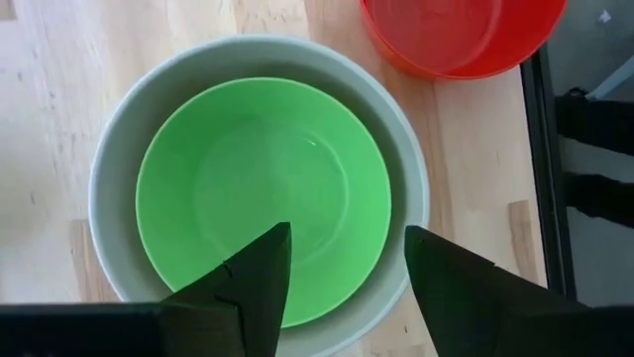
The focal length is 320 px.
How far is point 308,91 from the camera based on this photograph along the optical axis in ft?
0.50

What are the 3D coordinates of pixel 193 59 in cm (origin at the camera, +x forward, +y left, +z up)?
(13.4, 5.3, 5.2)

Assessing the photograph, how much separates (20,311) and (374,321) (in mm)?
136

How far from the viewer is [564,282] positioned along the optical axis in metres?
0.22

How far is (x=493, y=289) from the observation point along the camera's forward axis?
6.4 cm

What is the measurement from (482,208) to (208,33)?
0.22 metres

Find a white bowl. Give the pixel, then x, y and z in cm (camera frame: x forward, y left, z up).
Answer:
(109,170), at (13.4, 8.9, 0.5)

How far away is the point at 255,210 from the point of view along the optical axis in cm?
19.8

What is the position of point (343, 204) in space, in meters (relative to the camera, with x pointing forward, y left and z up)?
(0.199, -0.014, -0.014)

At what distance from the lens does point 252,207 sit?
0.647 feet

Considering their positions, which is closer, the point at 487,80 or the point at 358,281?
the point at 358,281

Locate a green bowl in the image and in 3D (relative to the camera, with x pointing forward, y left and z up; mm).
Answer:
(257, 170), at (197, 38, 7)

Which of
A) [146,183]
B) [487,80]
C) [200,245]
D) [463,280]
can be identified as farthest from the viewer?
[487,80]

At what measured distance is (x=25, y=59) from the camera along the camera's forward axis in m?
0.20

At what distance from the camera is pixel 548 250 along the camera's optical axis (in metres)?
0.22

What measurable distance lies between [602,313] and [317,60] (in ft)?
0.44

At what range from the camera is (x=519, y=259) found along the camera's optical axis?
8.92 inches

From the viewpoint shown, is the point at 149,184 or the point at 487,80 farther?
the point at 487,80

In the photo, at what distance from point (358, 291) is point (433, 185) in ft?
0.32
